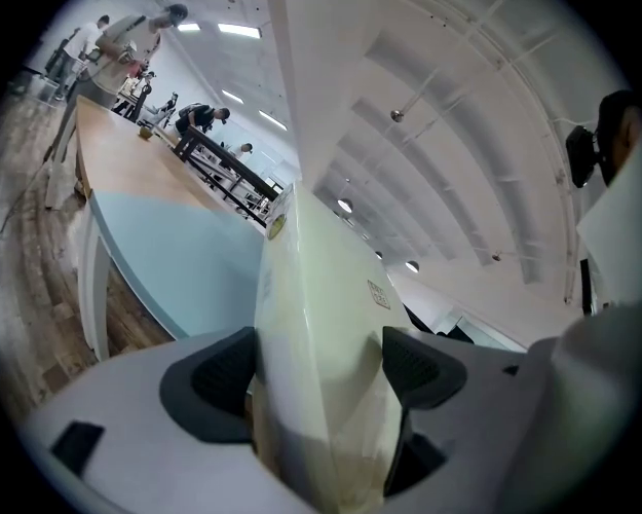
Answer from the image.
- What's the as-the-crow-flies distance from point (201, 217) to point (402, 192)? Report lengths in feet.
- The distance is about 14.4 ft.
- What's the as-the-crow-flies distance from point (457, 195) to point (234, 216)? Report lengths in feet.
- The distance is about 13.0 ft.
- What's the as-the-crow-flies distance from point (457, 293) to point (431, 186)? Report lengths in feet.
- The distance is about 11.2 ft.
